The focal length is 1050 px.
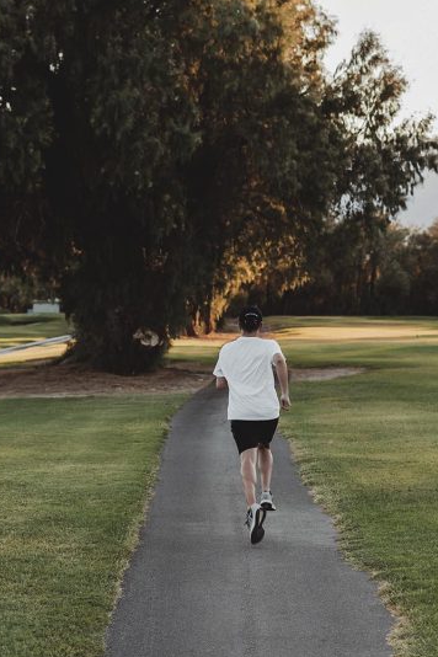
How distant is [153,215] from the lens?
27.9 meters

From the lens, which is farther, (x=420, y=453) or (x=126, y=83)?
(x=126, y=83)

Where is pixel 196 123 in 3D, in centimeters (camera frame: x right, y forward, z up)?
(-58, 2641, 519)

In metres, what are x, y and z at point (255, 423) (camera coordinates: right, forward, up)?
(0.34, 9.80, -0.88)

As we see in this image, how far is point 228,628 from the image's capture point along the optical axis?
6928 mm

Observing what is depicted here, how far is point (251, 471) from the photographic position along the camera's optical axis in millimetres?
9864

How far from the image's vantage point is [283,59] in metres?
27.8

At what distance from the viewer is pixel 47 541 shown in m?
9.66

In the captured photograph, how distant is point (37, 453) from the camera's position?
620 inches

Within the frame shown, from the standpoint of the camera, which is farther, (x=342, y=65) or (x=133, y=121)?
(x=342, y=65)

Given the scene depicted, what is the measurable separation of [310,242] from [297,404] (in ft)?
31.7

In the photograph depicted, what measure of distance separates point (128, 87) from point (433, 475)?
45.9ft

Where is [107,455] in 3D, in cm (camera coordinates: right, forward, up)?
(-161, 1544, -184)

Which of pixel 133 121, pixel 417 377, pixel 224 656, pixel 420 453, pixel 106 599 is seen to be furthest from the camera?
pixel 417 377

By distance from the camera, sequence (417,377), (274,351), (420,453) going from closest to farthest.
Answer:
(274,351) < (420,453) < (417,377)

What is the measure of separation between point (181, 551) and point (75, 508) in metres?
2.39

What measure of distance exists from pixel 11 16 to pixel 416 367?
1722 centimetres

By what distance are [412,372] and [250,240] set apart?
21.0ft

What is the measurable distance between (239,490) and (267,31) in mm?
16545

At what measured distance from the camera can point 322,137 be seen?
28349mm

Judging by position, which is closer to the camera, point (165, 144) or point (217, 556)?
point (217, 556)

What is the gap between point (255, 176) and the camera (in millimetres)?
29976

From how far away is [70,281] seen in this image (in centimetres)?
3073
